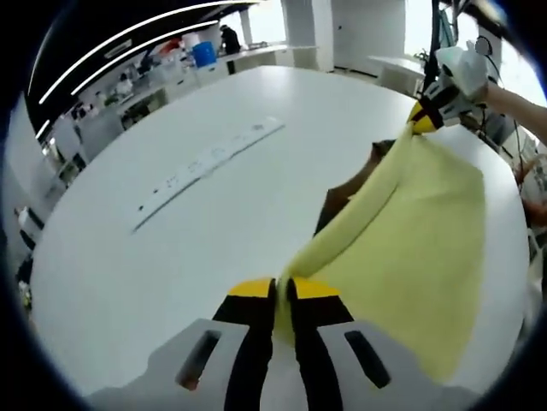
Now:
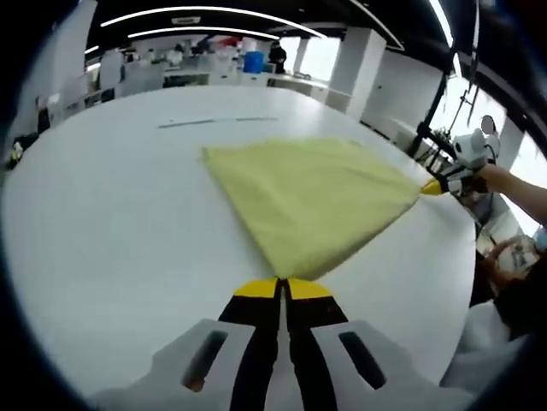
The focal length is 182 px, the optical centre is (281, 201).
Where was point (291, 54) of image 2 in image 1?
[237, 29]
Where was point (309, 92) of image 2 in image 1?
[274, 60]
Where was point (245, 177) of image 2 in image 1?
hidden
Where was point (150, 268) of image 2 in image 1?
out of view
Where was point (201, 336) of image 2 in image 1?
on the gripper
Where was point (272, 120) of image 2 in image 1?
[277, 134]
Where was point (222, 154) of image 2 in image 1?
hidden
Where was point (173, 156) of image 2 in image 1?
[187, 313]
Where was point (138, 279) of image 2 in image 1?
out of view
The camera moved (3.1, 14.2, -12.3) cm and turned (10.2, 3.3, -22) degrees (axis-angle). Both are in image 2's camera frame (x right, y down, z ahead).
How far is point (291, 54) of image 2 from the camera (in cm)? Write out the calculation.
In image 1: (237, 29)
Lens distortion: too large to triangulate
Depth by eye ≈ 463.7 cm
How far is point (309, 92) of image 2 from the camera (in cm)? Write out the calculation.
In image 1: (274, 60)
Lens distortion: too large to triangulate
Depth by eye ≈ 254.5 cm
